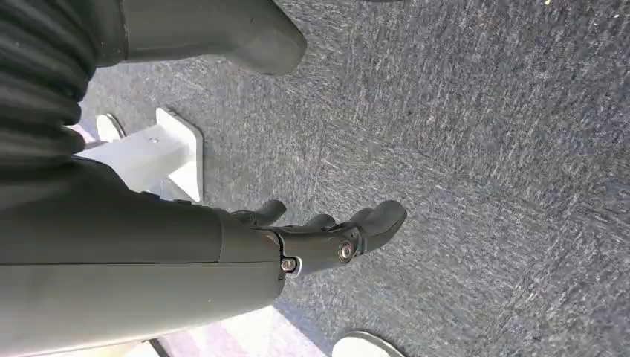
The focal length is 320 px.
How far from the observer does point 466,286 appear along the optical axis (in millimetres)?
599

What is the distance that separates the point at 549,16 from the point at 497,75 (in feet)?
0.285

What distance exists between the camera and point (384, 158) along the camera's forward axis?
62.5cm

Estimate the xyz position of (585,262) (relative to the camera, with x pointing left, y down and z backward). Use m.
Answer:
(-0.396, 0.121, -0.467)

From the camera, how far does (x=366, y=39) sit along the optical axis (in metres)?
0.571

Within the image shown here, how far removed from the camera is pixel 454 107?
1.682ft

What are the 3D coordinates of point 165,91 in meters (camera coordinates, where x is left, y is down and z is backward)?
(0.519, -0.307, -1.104)

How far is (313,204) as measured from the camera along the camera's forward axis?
79.5 centimetres

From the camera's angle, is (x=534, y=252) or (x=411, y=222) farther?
(x=411, y=222)

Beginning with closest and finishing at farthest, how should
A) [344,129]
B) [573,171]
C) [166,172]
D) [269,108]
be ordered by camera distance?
[573,171] → [344,129] → [269,108] → [166,172]

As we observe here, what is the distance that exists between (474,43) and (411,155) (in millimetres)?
203

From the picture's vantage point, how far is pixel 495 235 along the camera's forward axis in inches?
21.05

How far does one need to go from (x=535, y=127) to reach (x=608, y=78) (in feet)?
0.301

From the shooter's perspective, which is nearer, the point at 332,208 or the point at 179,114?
the point at 332,208

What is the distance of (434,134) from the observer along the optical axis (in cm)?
54.7

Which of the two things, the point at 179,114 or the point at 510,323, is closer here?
the point at 510,323

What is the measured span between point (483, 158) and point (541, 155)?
0.255ft

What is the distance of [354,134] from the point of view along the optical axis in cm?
65.2

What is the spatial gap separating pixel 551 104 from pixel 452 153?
0.493 feet

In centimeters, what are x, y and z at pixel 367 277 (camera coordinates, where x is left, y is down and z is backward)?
(-12.2, 22.8, -75.5)

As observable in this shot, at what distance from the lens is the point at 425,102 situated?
54.0 centimetres

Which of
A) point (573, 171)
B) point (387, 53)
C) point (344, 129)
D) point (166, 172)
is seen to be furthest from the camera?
point (166, 172)

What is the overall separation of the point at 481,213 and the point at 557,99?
20.3cm
